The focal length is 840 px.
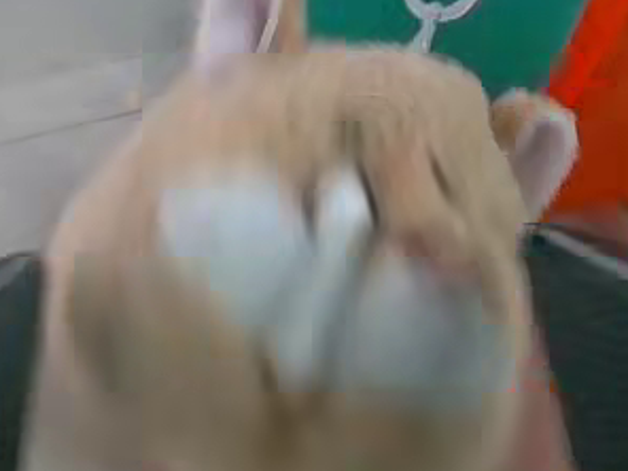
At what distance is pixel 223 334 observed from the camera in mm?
100

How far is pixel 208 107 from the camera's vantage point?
0.361ft

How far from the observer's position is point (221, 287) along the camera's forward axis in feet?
0.322

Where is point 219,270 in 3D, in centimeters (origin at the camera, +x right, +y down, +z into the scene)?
(-1.1, 0.4, 9.8)

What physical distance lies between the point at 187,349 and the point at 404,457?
0.031 m

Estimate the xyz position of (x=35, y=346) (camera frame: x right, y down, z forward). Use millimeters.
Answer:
(-33, 13, 96)

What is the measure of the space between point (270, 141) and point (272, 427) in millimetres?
36

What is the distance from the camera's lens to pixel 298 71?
0.376ft

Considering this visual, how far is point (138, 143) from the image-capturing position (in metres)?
0.109

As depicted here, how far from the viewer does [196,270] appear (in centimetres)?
9.8

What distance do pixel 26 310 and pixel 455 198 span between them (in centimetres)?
5.4

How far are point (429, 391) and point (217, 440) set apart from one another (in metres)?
0.027

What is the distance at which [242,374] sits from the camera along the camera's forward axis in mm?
101

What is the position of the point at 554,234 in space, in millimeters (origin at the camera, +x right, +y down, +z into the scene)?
(28, 0, 103)

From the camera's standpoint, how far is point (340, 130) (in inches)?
4.19

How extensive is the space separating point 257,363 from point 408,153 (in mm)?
32

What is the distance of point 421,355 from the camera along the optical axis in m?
0.102
